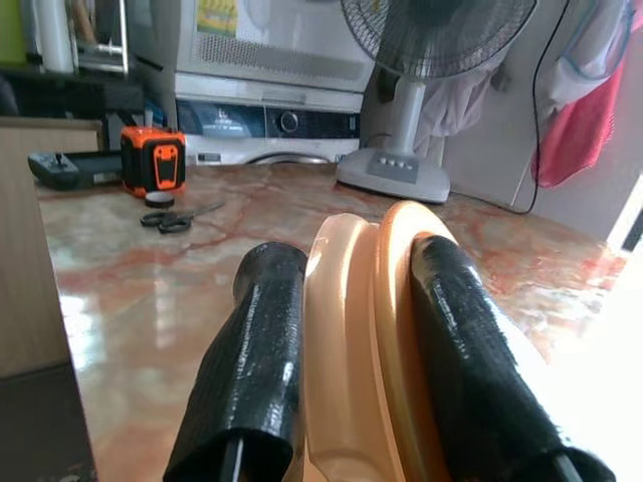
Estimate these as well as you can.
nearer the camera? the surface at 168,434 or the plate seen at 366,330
The plate seen at 366,330.
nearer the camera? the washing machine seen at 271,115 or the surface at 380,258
The surface at 380,258.
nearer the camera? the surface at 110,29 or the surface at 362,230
The surface at 362,230.
